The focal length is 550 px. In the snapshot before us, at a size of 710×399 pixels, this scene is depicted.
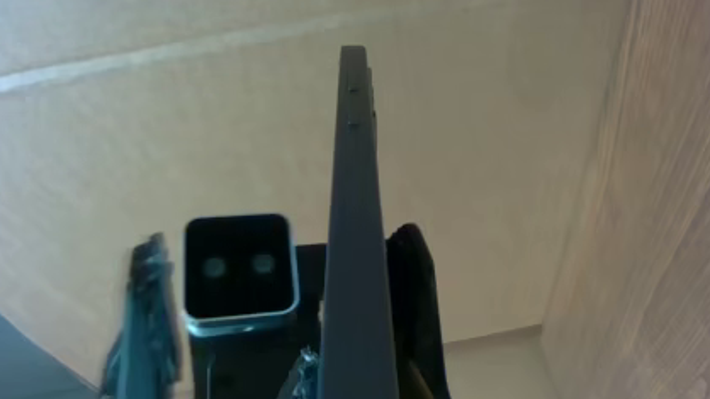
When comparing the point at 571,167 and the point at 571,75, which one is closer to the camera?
the point at 571,75

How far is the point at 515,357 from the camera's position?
3.314 feet

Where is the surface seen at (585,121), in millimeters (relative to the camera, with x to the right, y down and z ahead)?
(248, -84, 581)

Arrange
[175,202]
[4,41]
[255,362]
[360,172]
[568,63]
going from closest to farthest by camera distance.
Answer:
[360,172], [255,362], [4,41], [568,63], [175,202]

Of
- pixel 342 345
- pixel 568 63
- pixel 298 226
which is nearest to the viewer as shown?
pixel 342 345

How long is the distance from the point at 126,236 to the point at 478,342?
2.197ft

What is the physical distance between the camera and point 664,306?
1.768ft

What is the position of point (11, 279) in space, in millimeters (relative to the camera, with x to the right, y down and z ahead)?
(-424, 98, 695)

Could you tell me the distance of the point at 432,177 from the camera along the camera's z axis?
2.052 feet

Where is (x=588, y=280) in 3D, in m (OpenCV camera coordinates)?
(0.309, 0.108, 0.720)

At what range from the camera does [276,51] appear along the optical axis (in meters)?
0.479

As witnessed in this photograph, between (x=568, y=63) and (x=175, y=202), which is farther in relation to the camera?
(x=175, y=202)

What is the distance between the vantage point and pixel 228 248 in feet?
0.693

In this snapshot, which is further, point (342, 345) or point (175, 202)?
point (175, 202)

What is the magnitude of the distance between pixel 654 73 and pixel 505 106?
0.462 feet

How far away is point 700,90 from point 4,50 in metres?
0.557

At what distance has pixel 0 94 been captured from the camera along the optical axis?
488mm

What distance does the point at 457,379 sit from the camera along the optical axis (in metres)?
0.998

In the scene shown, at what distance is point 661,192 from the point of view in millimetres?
497

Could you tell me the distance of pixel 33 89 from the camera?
488 mm

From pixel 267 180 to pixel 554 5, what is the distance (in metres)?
0.336

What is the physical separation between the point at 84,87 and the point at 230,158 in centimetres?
14.9

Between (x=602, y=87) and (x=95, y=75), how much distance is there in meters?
0.481
